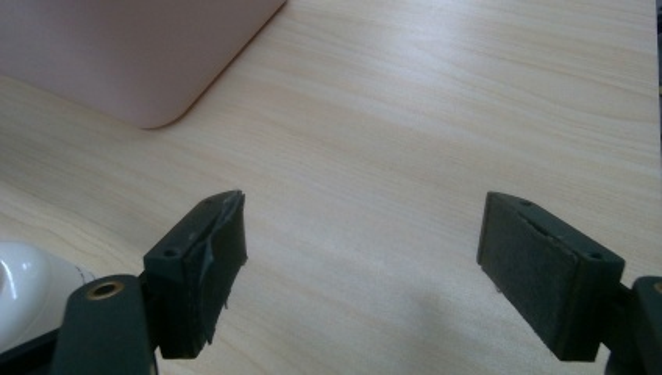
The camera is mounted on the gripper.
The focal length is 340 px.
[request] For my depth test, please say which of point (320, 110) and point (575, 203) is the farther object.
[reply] Point (320, 110)
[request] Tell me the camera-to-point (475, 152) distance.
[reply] 15.7 centimetres
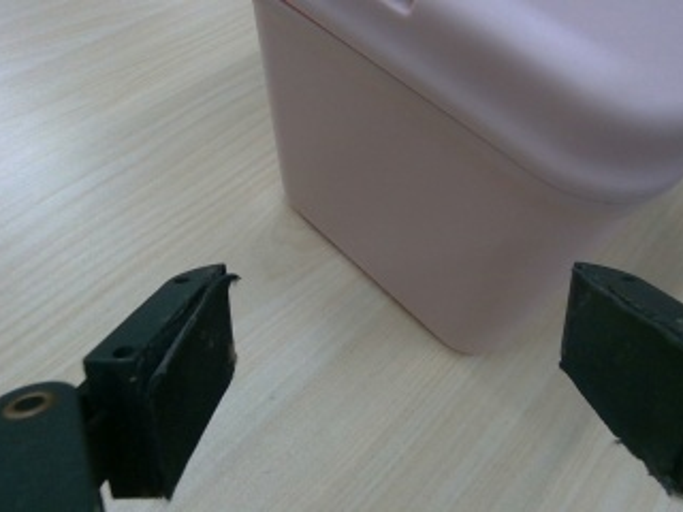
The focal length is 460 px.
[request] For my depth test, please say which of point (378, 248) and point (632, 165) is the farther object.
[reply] Point (378, 248)
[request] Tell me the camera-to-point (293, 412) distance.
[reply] 20.4 centimetres
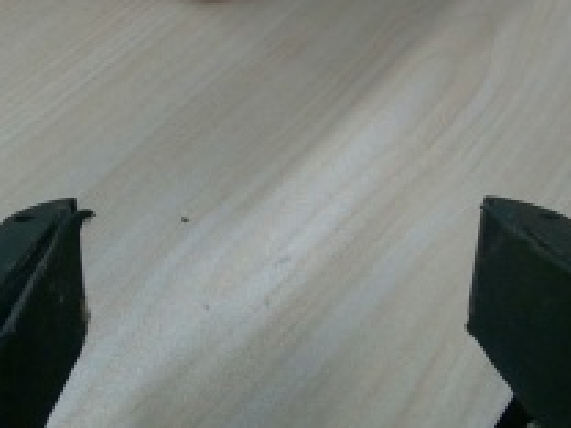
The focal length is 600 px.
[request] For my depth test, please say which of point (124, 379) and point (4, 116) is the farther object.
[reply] Point (4, 116)
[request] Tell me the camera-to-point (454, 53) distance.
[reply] 18.6 centimetres
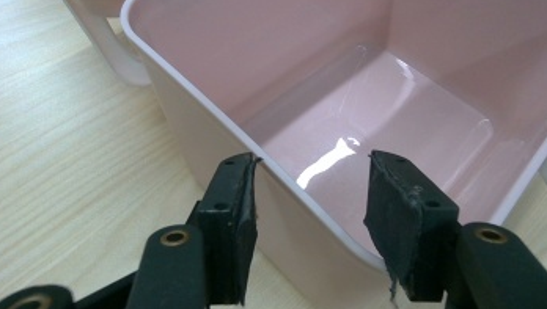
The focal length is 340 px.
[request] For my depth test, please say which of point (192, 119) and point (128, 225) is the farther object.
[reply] Point (128, 225)
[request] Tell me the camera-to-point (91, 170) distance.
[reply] 24.2 centimetres
